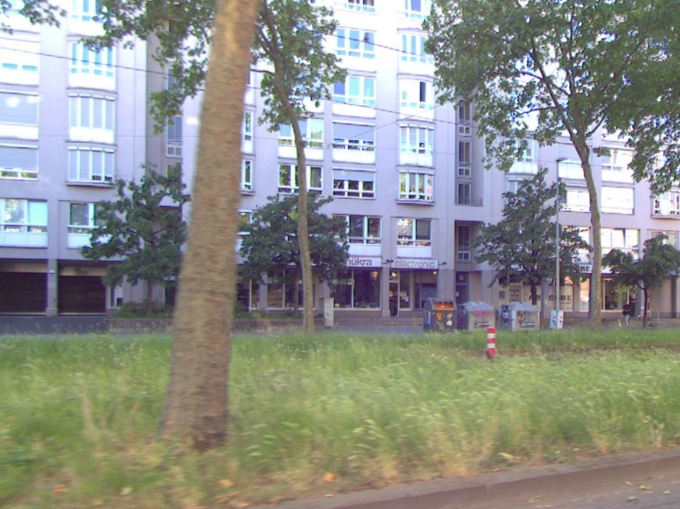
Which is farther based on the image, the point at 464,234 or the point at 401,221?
the point at 464,234

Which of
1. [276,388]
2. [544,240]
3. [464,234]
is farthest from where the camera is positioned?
[464,234]

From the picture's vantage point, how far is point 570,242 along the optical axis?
3727 cm

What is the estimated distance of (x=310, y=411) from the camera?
6140mm

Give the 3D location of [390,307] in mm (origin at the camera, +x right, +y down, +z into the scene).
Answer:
(3410, 3410, 46344)

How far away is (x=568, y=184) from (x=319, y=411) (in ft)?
139

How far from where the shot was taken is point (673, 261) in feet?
131

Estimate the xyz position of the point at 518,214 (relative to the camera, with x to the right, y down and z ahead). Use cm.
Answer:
(1023, -220, 3907)

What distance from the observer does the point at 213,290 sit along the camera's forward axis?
18.8 ft

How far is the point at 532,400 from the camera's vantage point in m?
6.49

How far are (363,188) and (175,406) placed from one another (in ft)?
140

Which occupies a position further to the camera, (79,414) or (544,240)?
(544,240)

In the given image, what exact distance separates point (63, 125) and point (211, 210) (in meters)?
35.9

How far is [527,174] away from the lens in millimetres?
40232

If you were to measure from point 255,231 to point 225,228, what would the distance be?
29511mm

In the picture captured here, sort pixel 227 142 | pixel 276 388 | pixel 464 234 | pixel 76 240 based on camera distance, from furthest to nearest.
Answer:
pixel 464 234, pixel 76 240, pixel 276 388, pixel 227 142

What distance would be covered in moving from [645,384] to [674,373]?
0.82m

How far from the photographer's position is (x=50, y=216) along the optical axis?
38157 millimetres

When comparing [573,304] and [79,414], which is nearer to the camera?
[79,414]

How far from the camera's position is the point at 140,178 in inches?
1550

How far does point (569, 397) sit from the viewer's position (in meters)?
6.94

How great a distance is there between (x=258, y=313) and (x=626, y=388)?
2840 centimetres

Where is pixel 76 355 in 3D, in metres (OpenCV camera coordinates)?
(-5.00, 1.88, 13.82)
